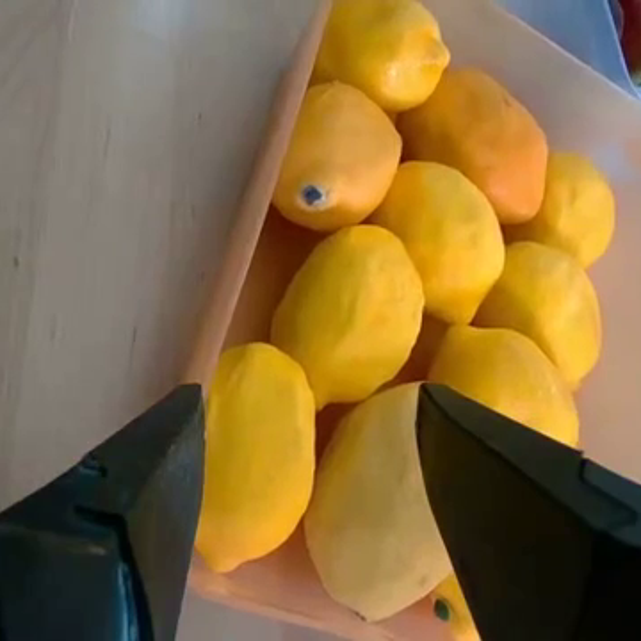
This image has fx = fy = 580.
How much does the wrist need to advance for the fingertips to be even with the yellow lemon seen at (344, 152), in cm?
12.1 centimeters
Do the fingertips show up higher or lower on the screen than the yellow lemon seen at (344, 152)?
lower
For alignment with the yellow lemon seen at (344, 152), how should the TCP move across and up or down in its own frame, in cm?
right 2.3 centimeters, up 3.9 centimeters
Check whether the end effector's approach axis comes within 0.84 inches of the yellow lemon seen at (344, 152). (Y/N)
N
